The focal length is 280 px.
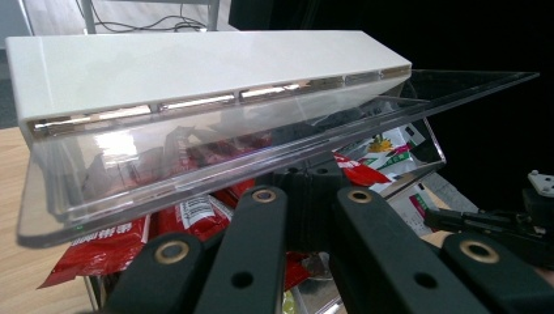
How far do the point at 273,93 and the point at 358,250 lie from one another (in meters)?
0.13

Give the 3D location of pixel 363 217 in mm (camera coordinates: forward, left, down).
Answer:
(69, -21, 15)

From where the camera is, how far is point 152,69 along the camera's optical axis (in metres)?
0.14

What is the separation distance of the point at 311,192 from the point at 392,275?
41 millimetres

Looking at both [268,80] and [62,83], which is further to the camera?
[268,80]

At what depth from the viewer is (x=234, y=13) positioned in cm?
169.3

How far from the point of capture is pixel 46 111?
0.11m

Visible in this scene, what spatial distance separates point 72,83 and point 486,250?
6.18 inches

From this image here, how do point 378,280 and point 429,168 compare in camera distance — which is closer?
point 378,280

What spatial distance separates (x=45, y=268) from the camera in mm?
287

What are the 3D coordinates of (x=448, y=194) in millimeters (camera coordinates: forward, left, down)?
(1551, -945, 203)

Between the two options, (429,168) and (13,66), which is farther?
(429,168)

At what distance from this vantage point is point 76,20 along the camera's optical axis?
176.8 centimetres

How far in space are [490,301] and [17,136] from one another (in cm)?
51.5

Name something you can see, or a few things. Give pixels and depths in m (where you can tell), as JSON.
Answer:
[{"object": "clear lid", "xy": [216, 153]}, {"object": "red packets", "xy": [163, 221], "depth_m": 0.112}]

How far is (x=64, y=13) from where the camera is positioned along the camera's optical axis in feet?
5.86

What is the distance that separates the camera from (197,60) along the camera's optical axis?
0.533 feet

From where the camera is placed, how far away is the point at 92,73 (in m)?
0.13
